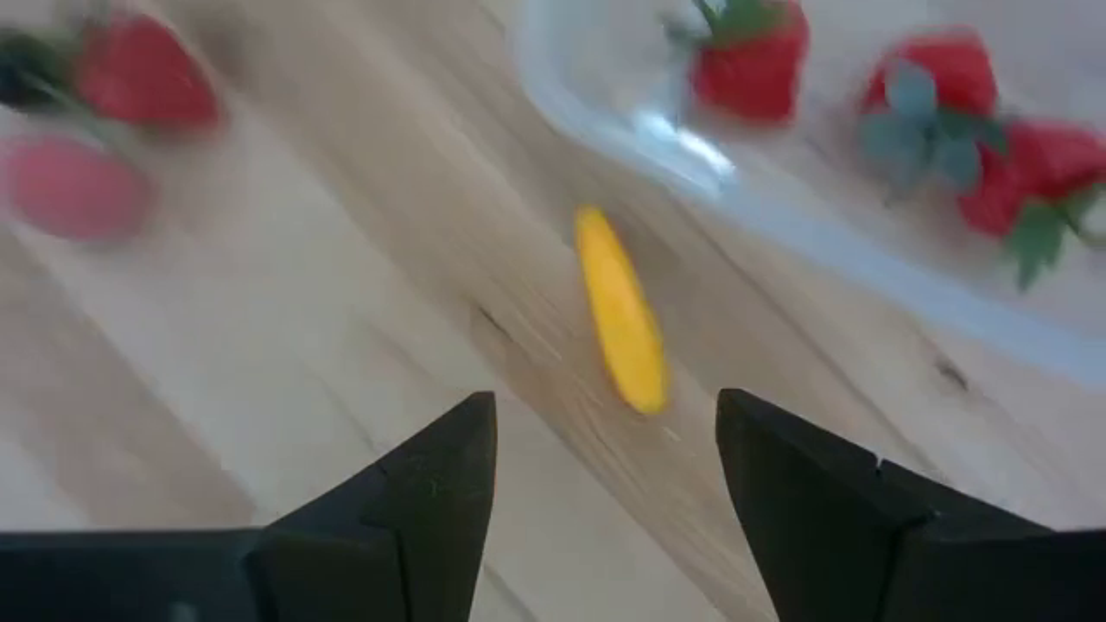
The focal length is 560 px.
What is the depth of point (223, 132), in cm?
18.2
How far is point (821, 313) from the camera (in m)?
0.17
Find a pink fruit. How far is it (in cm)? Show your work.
Pixel: (78, 192)
Opposite edges: (57, 235), (87, 145)
Apparent size = √((87 - 57)² + (235 - 145)²) = 95 px
Real size ≈ 2.9 cm
Depth = focal length × real size / apparent size = 560 × 2.9 / 95 = 17.1 cm
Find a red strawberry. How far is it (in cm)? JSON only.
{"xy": [144, 85], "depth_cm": 16.3}
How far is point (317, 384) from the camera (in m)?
0.18
